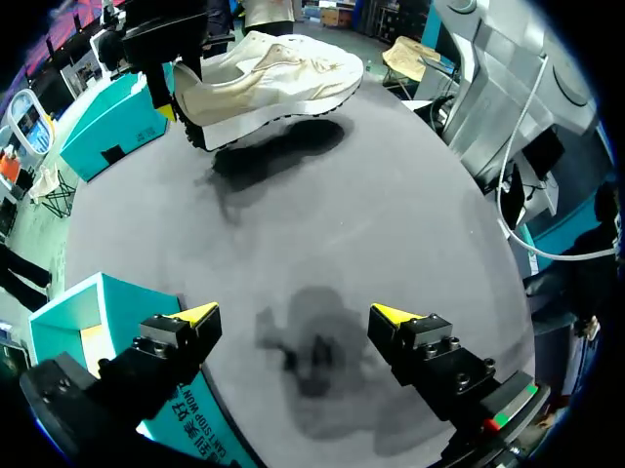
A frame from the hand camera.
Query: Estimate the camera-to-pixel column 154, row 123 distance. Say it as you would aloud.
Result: Thirty-three centimetres.
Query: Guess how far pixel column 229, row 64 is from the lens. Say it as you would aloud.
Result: Sixteen centimetres.
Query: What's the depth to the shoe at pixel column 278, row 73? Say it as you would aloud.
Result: Nineteen centimetres.
